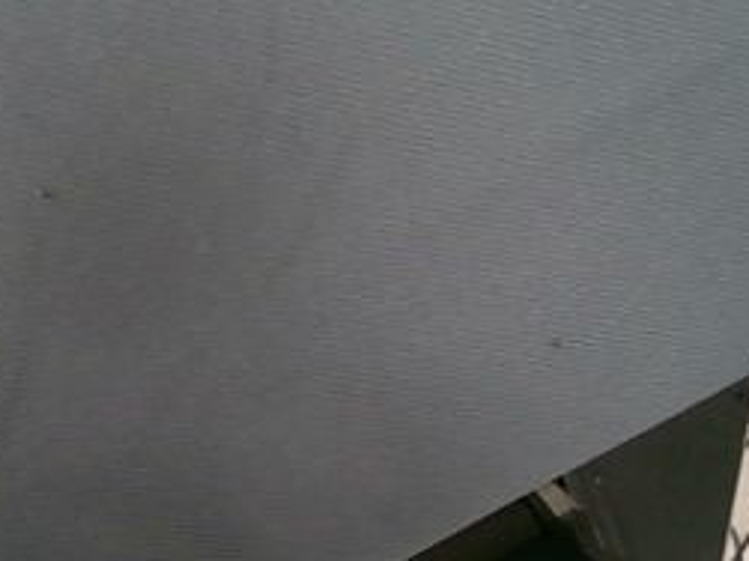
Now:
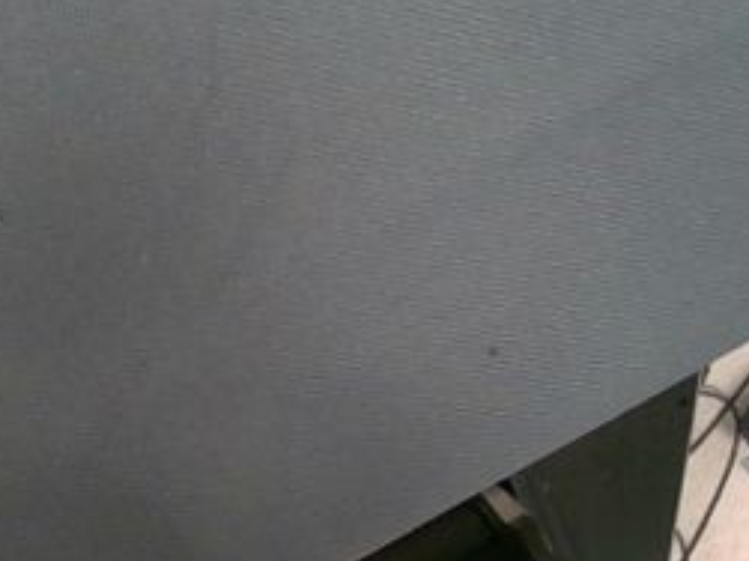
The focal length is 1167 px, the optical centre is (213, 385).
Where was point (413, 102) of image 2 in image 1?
[476, 88]
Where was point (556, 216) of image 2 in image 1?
[622, 205]
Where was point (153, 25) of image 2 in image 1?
[212, 8]
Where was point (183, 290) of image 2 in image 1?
[239, 279]
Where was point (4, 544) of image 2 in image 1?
[56, 534]
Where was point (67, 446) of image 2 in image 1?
[120, 435]
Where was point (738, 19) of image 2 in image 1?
out of view
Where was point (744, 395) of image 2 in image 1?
out of view
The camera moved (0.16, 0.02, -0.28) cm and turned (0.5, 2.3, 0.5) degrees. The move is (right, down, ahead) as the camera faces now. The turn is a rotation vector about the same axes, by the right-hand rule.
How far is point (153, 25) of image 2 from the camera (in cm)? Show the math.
Match in image 1: (212, 8)
Lens distortion: small
With the camera's turn undone = (212, 8) rotated by (-0.5, -2.3, -0.5) degrees = (162, 19)
Shift in x = 162 - 153 = 9 px, too small to triangulate
Depth by eye ≈ 17.9 cm
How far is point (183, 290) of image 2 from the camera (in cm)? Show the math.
Match in image 1: (239, 279)
Lens distortion: small
With the camera's turn undone = (239, 279) rotated by (-0.5, -2.3, -0.5) degrees = (191, 289)
Shift in x = 191 - 183 = 8 px, too small to triangulate
Depth by eye ≈ 19.3 cm
